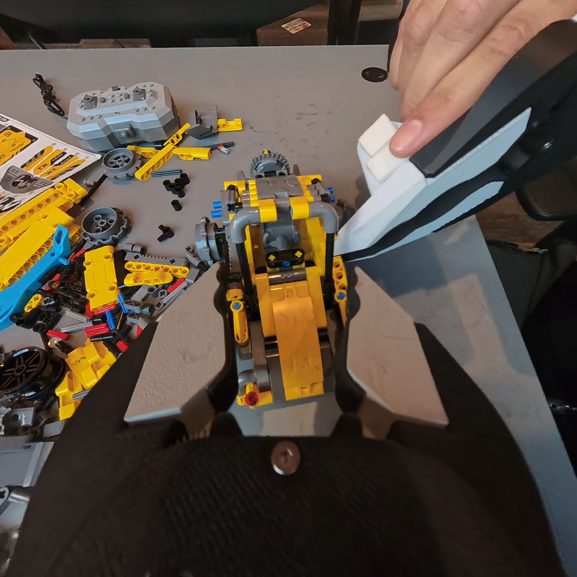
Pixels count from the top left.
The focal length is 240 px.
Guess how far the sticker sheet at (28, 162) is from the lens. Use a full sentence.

The distance between the lens and the sticker sheet at (28, 162) is 26.3 cm.

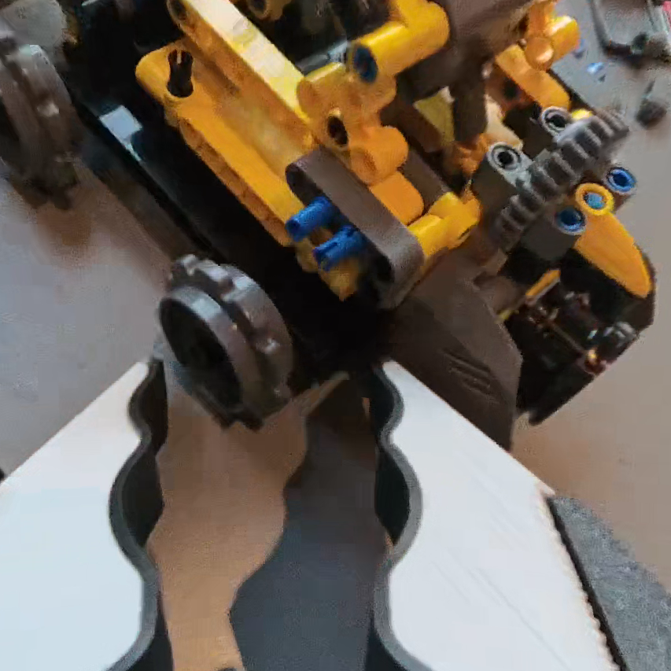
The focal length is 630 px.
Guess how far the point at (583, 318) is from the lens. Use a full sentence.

The distance between the lens and the point at (583, 318) is 14.1 cm.

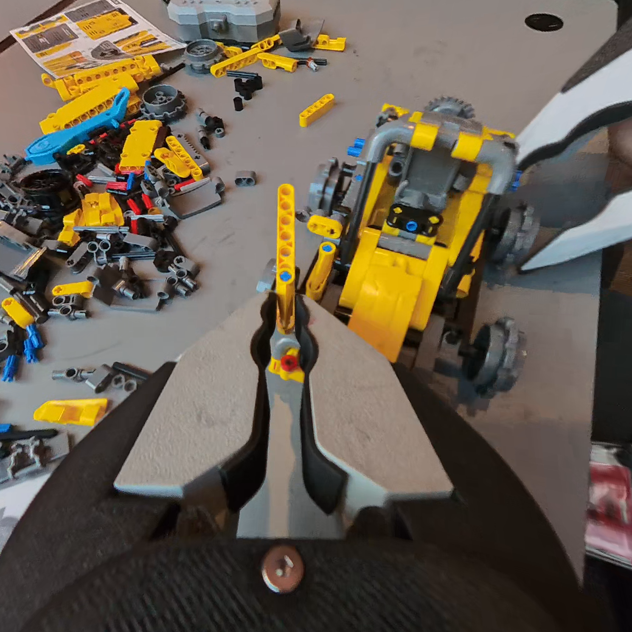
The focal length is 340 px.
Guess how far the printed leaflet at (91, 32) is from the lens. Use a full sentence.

The distance between the lens and the printed leaflet at (91, 32) is 37.1 cm.

